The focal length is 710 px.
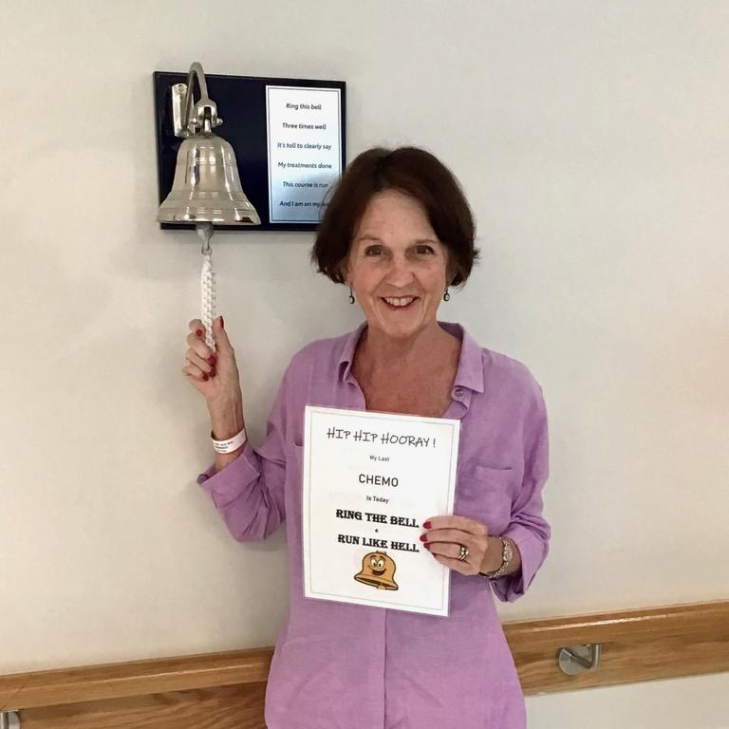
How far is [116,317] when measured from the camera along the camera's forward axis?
1.19 metres

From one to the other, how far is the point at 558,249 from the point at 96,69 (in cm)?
86

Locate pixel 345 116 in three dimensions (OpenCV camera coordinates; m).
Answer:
(-0.03, -0.42, 1.21)

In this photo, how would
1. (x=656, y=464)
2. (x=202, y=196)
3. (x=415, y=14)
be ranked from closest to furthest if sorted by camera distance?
(x=202, y=196) < (x=415, y=14) < (x=656, y=464)

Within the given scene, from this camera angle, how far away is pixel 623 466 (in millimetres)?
1431

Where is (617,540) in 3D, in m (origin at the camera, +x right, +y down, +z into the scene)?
(0.52, 0.36, 1.45)

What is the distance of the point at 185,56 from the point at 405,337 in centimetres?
59

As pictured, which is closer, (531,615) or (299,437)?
(299,437)

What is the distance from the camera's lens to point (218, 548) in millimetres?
1281

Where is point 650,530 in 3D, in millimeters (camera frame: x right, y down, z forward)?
(590, 341, 1465)

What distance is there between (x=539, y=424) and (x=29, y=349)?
0.84 meters

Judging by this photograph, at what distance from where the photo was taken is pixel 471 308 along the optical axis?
1330 mm

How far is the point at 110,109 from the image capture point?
1.14 m

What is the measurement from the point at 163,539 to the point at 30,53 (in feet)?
2.70

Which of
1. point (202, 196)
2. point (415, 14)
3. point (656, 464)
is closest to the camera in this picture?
point (202, 196)

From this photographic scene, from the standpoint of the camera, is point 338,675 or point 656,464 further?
point 656,464

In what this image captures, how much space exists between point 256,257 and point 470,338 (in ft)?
1.30

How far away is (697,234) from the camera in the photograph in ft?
4.58

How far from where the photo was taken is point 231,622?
130 cm

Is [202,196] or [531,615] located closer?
[202,196]

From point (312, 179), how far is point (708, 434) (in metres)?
0.95

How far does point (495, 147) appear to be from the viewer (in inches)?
50.8

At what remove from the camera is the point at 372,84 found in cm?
123
